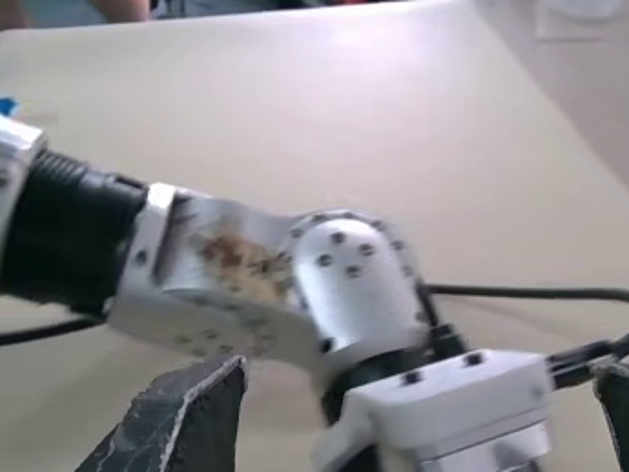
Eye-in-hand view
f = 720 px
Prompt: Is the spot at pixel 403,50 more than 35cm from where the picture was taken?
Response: yes

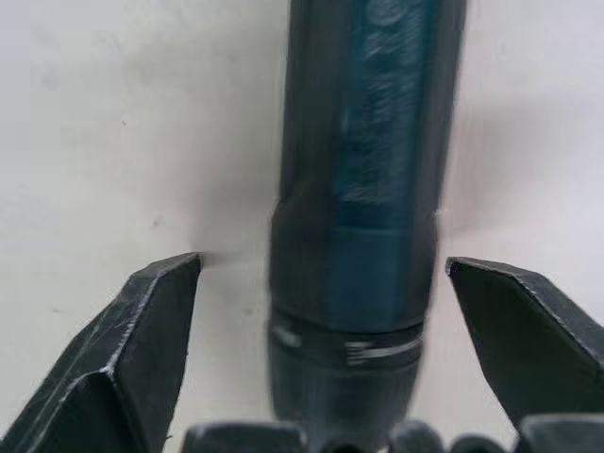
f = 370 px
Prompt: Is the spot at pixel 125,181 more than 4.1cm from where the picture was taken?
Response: yes

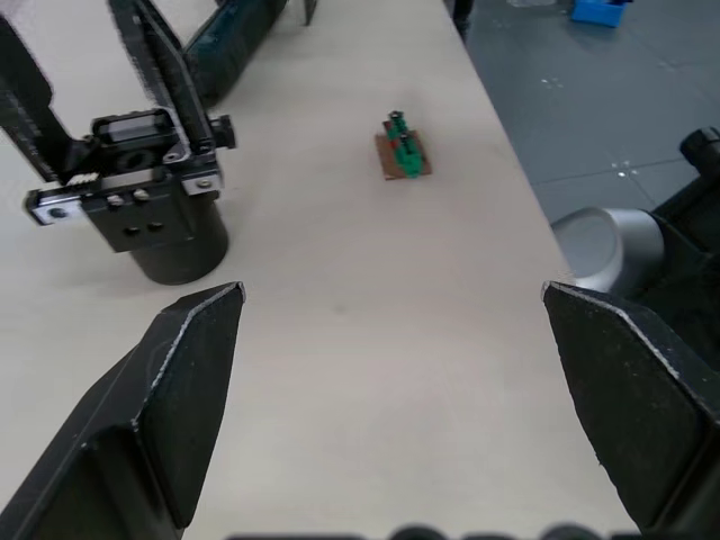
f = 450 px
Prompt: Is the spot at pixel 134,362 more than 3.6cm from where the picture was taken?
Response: yes

